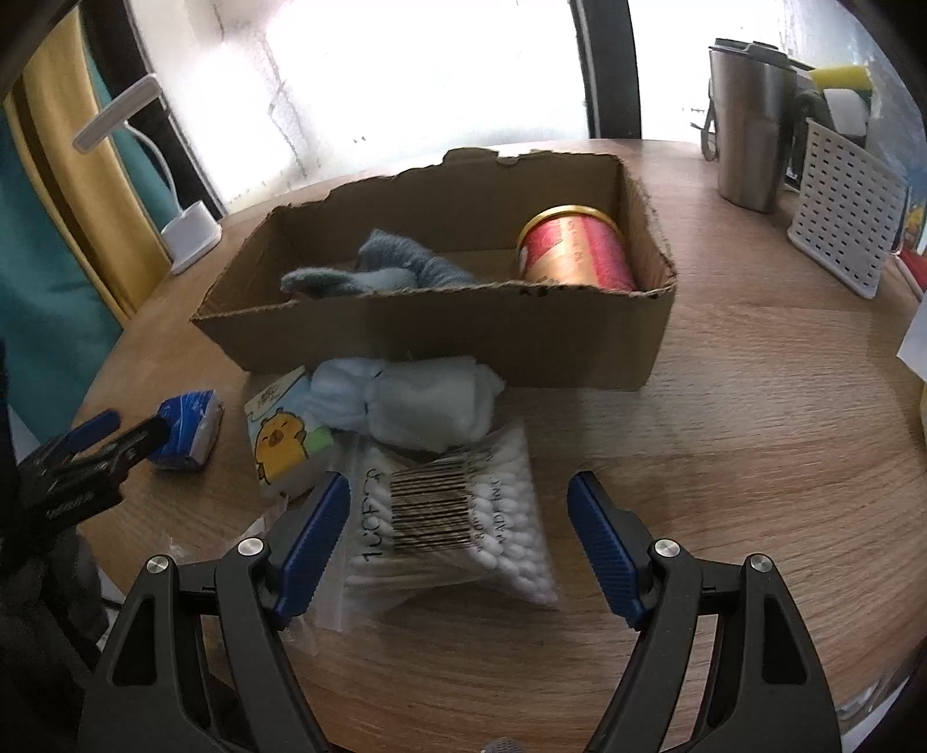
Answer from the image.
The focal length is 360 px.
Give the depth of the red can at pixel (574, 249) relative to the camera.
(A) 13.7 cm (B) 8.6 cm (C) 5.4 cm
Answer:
A
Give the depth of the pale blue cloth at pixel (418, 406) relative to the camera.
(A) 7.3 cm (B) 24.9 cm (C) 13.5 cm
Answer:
C
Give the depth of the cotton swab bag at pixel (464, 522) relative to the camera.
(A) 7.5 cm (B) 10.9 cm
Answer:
B
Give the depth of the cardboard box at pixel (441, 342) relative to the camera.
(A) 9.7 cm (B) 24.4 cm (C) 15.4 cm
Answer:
C
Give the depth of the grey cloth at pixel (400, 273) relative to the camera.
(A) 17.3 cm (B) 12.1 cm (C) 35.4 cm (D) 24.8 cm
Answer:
A
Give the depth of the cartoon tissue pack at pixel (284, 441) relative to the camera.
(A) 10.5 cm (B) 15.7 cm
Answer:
B
